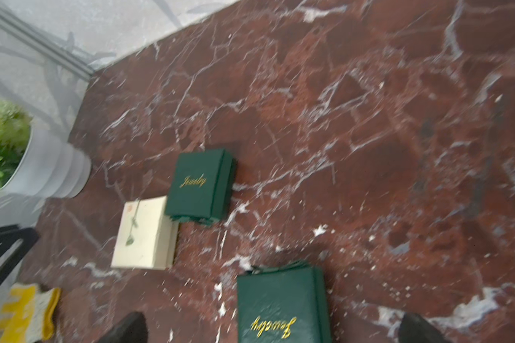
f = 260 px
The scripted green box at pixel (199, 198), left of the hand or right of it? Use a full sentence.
With respect to the fingers, the scripted green box at pixel (199, 198) is located on the left.
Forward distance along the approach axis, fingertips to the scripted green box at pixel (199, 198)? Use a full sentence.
The forward offset of the scripted green box at pixel (199, 198) from the gripper's fingertips along the approach axis is 216 millimetres.
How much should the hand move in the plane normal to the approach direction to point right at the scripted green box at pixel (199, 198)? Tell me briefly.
Move 91 millimetres to the left and 81 millimetres down.
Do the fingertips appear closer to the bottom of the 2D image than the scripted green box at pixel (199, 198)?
Yes.
